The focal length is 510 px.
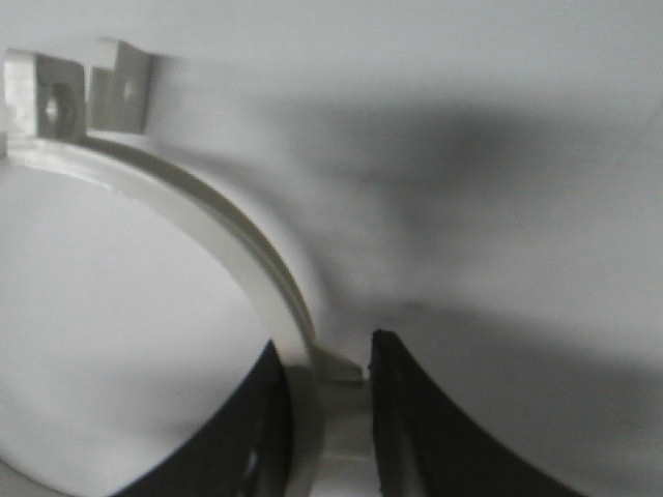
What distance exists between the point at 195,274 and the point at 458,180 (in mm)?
76

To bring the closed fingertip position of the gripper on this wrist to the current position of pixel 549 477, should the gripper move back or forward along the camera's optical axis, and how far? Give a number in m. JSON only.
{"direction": "back", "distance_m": 0.053}

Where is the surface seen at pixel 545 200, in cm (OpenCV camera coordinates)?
(5.7, -1.0, 13.5)

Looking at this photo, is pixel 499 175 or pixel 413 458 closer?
pixel 413 458

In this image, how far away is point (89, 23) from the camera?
0.437 feet

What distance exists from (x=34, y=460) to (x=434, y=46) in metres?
0.160

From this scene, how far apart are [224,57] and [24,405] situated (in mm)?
113

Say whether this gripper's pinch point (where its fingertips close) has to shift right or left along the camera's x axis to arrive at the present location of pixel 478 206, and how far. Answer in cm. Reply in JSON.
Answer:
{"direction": "right", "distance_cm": 3.7}

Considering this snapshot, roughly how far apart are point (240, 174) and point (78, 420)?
3.41 inches

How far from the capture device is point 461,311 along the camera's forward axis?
0.459 ft

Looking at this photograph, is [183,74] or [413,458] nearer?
[413,458]

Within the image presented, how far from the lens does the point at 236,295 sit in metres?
0.142

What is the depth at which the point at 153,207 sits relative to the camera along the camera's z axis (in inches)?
3.99

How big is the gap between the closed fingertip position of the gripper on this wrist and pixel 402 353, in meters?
0.024

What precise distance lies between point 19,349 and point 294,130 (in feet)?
0.328

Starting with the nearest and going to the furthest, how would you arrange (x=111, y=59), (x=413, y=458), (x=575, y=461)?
(x=413, y=458) < (x=111, y=59) < (x=575, y=461)

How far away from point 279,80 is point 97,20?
0.049m

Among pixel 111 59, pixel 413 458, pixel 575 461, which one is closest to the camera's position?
pixel 413 458

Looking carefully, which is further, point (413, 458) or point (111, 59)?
point (111, 59)

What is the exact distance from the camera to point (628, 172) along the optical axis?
13.4 centimetres

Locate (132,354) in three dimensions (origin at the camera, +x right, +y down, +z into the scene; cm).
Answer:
(-5.6, 3.4, 14.6)

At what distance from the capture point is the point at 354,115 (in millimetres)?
133

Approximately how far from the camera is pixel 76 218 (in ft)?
0.460

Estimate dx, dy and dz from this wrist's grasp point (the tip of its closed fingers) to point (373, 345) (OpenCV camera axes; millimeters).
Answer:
(6, -9, -11)

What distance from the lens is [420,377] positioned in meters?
0.090

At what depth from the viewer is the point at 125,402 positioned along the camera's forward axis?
14.9 centimetres

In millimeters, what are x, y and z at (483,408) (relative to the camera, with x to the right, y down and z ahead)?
(43, 48, 144)
